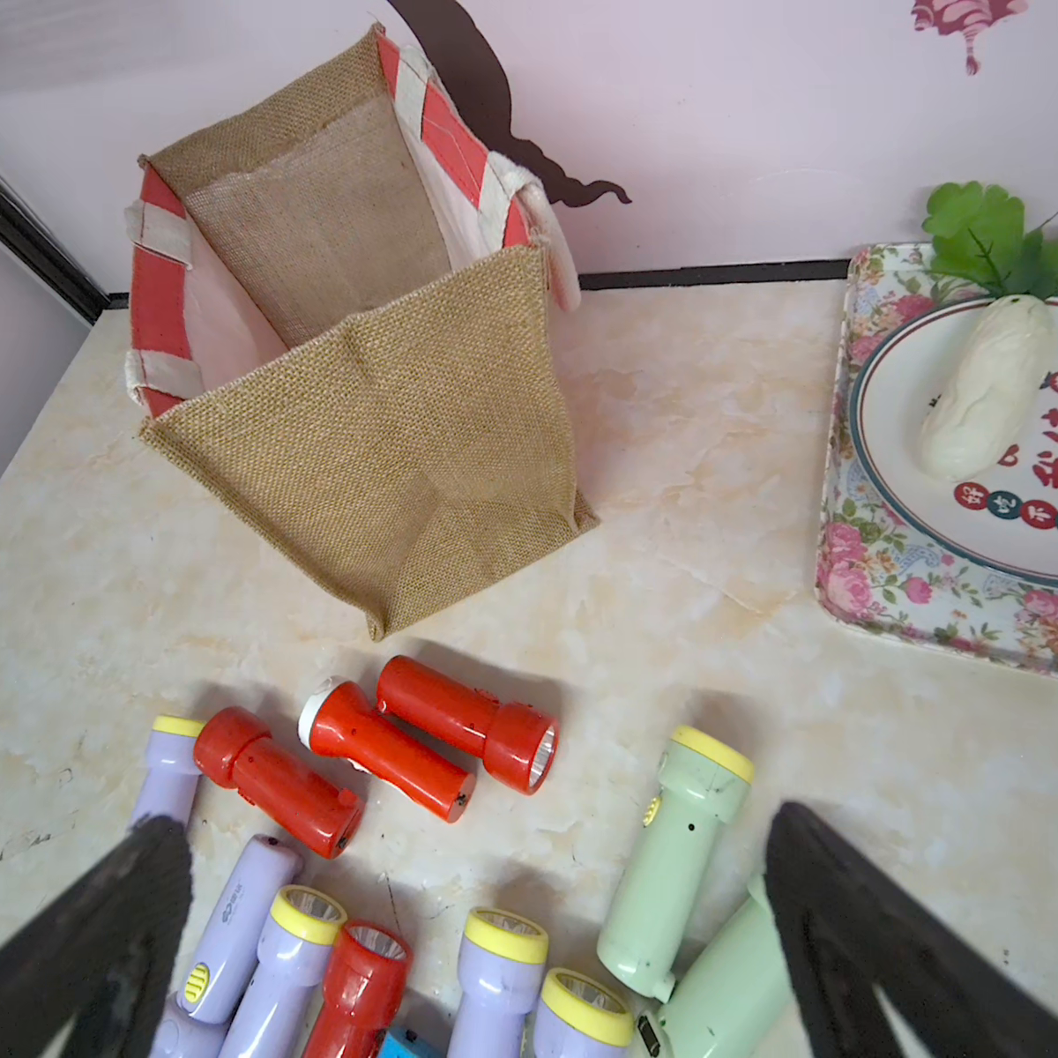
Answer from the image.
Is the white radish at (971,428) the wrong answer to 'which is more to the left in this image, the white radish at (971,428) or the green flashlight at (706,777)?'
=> Yes
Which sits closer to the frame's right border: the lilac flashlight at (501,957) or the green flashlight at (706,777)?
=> The green flashlight
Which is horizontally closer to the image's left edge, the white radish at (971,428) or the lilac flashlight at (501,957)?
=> The lilac flashlight
